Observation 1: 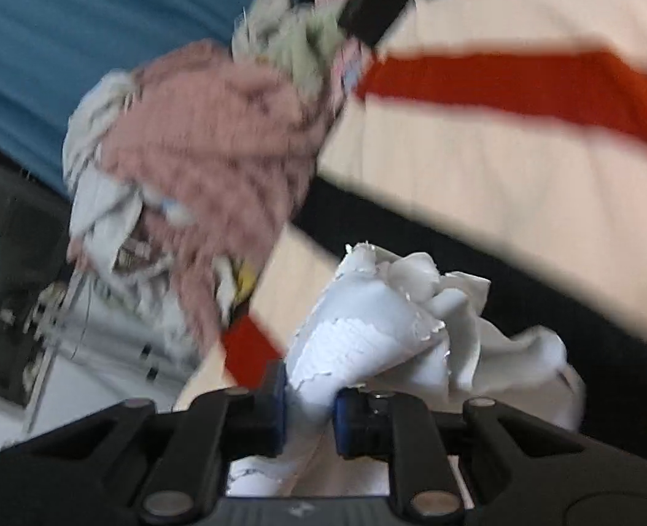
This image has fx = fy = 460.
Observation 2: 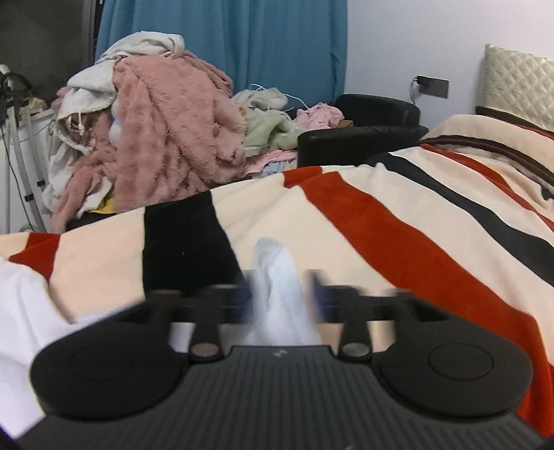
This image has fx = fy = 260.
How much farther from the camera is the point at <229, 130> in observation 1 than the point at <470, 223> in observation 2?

28.1 inches

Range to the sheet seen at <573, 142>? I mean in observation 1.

12.3 inches

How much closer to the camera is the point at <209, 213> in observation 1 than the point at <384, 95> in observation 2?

10.8 inches

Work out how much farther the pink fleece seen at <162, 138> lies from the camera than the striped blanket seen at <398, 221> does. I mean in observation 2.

13.8 inches

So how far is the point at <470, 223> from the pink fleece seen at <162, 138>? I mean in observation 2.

28.5 inches

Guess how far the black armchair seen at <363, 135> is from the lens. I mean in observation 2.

31.9 inches

